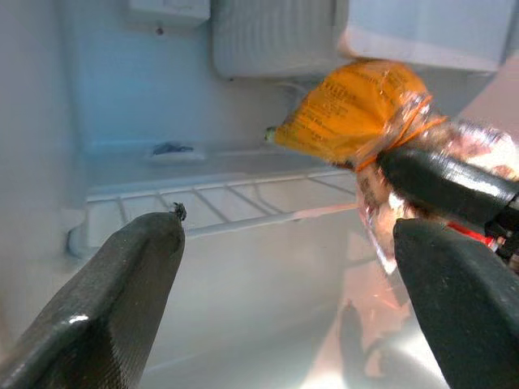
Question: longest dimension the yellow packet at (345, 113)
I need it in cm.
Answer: 6.8 centimetres.

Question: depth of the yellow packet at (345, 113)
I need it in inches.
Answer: Roughly 6.6 inches.

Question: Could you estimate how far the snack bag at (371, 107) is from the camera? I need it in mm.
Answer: Roughly 161 millimetres from the viewpoint.

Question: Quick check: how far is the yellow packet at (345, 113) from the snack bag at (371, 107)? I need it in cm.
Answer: roughly 1.3 centimetres

